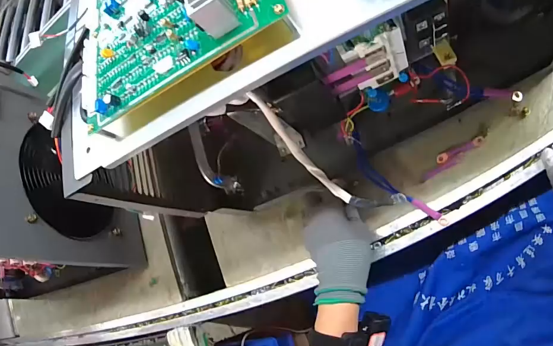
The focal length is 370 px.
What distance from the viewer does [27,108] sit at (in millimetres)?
465

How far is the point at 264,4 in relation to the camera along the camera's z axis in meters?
0.204

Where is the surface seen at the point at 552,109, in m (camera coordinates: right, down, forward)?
(0.366, -0.070, 0.379)

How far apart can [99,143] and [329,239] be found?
268 millimetres

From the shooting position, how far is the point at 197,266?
0.651 metres

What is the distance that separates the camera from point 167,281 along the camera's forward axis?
0.591 metres

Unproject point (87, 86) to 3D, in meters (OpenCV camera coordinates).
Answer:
(-0.154, -0.063, 0.260)

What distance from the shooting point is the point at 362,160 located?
1.471ft

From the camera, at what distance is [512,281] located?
45.8 cm

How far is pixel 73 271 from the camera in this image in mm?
667

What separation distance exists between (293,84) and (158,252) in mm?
425

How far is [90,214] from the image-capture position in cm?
52.6

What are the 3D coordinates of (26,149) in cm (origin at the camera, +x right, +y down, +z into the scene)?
(-36.9, -1.9, 44.6)

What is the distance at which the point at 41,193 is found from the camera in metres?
0.449
